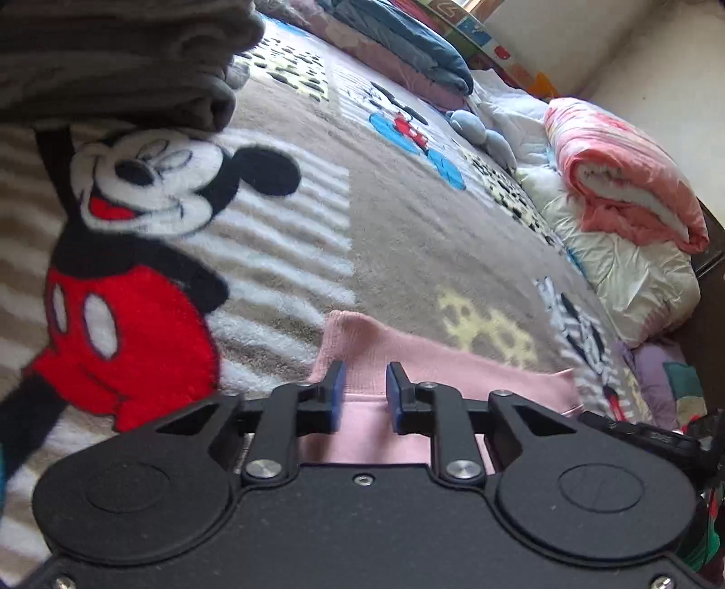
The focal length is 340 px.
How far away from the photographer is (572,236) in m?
0.765

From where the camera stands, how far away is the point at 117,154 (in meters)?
0.159

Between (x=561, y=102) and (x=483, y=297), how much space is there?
1057mm

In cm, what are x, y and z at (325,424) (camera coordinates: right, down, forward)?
(-1.2, 3.9, 9.4)

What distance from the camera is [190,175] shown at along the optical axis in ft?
0.608

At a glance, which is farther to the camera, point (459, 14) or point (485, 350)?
point (459, 14)

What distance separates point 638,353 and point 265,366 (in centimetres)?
87.5

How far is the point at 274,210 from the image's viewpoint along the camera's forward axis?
0.686ft

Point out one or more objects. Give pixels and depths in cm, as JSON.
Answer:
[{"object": "Mickey Mouse blanket", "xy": [385, 236], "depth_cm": 26.7}, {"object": "pink garment", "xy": [435, 363], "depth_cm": 20.1}, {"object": "rolled pink-and-white quilt", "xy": [625, 177], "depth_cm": 68.0}]

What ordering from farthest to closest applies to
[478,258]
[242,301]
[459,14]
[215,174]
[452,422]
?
1. [459,14]
2. [478,258]
3. [215,174]
4. [242,301]
5. [452,422]

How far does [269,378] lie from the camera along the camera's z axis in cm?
14.0

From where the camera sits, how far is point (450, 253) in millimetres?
320

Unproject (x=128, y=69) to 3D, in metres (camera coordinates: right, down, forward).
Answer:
(-0.166, -0.156, 0.154)

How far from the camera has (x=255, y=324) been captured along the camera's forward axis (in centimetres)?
15.3

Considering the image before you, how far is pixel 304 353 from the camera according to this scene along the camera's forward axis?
0.520 feet

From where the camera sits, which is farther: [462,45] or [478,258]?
[462,45]

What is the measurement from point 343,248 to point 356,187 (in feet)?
0.300

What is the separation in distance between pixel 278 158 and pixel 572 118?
3.208ft
